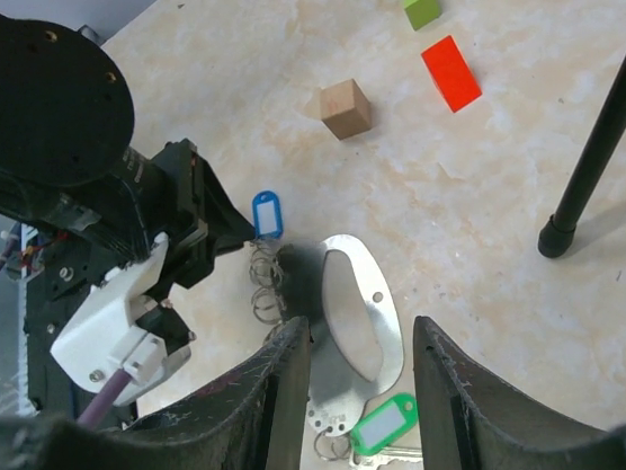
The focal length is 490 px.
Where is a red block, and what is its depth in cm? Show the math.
Location: (456, 82)
Opposite edges: (435, 44), (467, 103)
Size in pixels = √((467 − 435)² + (103 − 44)²) = 67 px
True size ≈ 4.8 cm
Distance from the camera = focal length × true size ÷ size in pixels = 490 × 4.8 ÷ 67 = 35.1 cm
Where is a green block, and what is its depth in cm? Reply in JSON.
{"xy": [422, 9], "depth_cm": 39.3}
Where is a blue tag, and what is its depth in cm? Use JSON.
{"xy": [267, 211], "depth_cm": 40.7}
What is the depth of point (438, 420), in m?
0.095
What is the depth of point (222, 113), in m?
0.478
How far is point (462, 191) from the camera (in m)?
0.339
